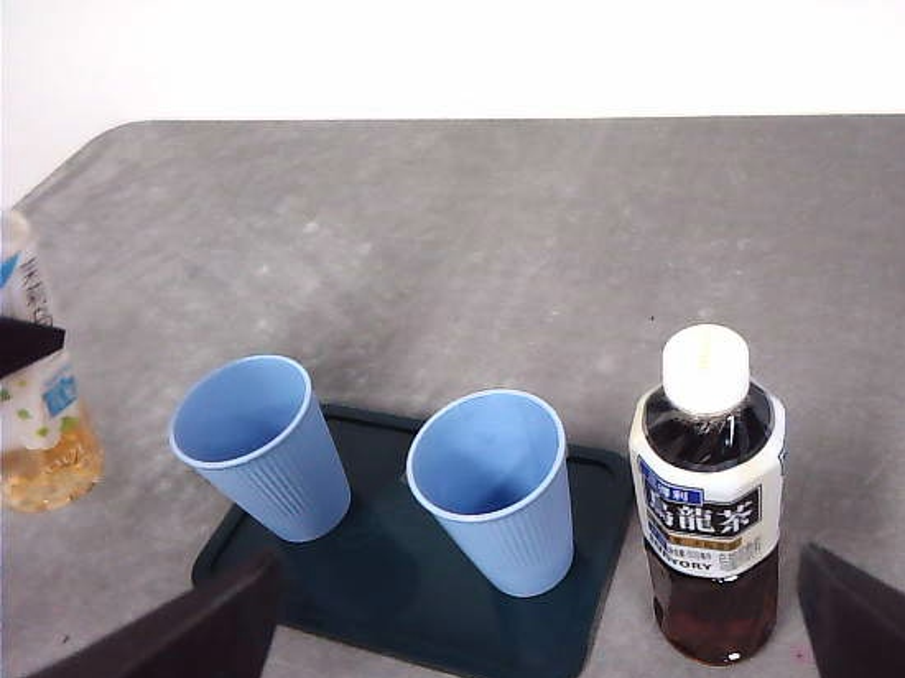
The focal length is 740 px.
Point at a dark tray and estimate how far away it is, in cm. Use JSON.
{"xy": [385, 585], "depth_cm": 45.0}
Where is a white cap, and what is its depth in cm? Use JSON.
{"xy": [708, 354], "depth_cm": 26.3}
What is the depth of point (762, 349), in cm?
52.8
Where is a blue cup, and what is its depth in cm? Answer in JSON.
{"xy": [247, 428], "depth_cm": 46.5}
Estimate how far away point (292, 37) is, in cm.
79.1
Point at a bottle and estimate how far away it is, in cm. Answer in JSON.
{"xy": [708, 435], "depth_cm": 27.3}
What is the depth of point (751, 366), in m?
0.520
